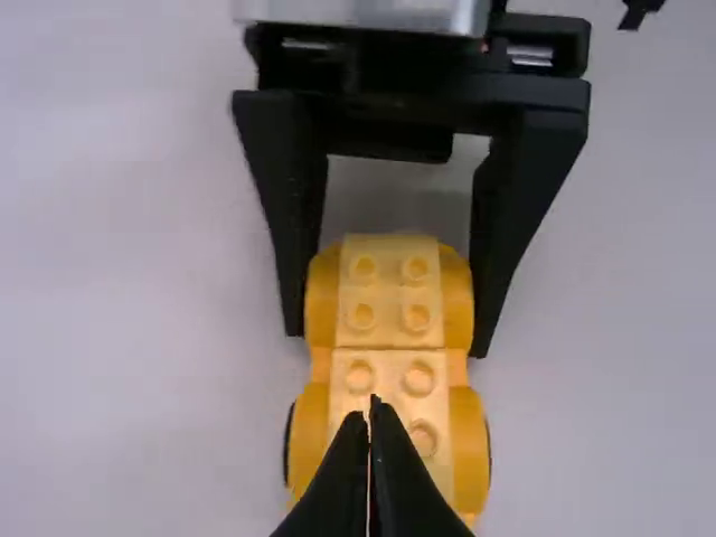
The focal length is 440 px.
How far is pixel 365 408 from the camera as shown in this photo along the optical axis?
120mm

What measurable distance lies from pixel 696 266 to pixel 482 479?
0.138 metres

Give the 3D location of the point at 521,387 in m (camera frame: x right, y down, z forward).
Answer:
(0.057, 0.042, 0.160)

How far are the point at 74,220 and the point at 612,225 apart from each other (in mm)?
246

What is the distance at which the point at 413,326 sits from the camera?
5.09 inches

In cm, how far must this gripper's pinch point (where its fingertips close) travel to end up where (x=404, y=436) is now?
1.9

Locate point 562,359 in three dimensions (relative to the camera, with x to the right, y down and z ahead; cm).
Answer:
(7.4, 3.3, 16.5)

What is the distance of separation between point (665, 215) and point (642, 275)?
3.7 centimetres

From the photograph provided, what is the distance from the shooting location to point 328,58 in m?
0.130

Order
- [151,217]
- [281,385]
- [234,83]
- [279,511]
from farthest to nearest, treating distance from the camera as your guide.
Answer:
[234,83], [151,217], [281,385], [279,511]

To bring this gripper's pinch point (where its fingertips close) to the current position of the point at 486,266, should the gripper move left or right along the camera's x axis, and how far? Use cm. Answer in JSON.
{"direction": "right", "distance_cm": 3.7}

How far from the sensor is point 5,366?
0.553 ft

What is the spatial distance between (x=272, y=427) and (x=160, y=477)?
0.133 ft

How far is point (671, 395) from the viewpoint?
6.19 inches

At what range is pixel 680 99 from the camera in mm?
232

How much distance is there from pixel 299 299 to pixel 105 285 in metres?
0.097

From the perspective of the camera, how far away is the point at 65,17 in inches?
11.13

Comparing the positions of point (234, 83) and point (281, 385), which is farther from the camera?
point (234, 83)

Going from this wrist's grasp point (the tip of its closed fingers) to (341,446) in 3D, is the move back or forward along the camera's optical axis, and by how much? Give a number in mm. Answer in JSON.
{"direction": "back", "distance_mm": 21}

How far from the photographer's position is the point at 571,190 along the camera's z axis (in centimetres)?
20.3

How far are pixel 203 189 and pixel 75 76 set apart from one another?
127mm

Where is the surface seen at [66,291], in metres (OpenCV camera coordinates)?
(-0.128, 0.008, 0.184)

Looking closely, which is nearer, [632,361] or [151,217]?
[632,361]

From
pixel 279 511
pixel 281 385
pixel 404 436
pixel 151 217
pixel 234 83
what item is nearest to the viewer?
pixel 404 436

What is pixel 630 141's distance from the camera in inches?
8.59

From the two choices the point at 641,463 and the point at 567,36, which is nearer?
the point at 567,36

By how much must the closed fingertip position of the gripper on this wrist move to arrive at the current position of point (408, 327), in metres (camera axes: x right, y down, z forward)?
(0.012, -0.018, 0.034)
